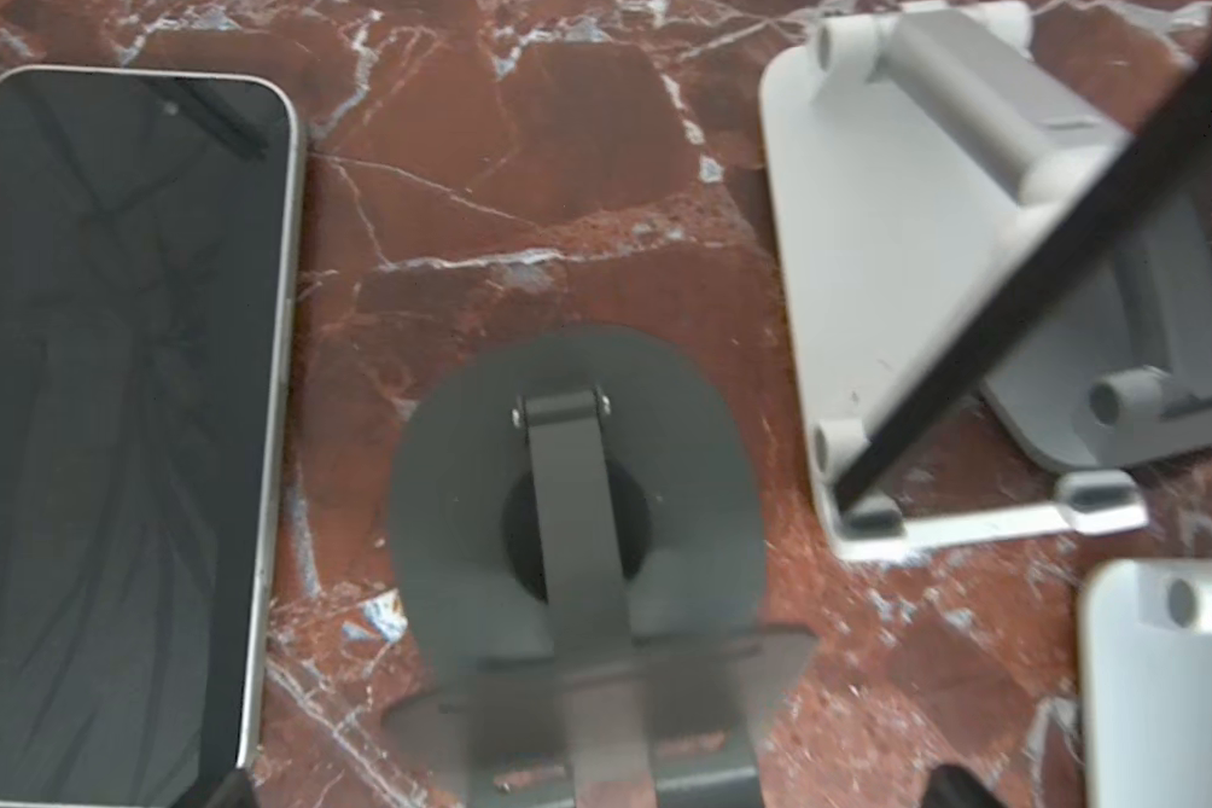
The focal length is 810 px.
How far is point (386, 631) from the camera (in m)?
0.18
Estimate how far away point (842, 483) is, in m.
0.16
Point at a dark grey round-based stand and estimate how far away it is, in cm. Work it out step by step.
Pixel: (572, 510)
Endpoints: (415, 638), (765, 568)
Apparent size = sqrt((765 - 415)^2 + (638 - 568)^2) = 357 px
Physical size ≈ 7.7 cm
Depth = focal length * physical size / apparent size = 810 * 7.7 / 357 = 17.5 cm
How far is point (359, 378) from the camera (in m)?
0.18
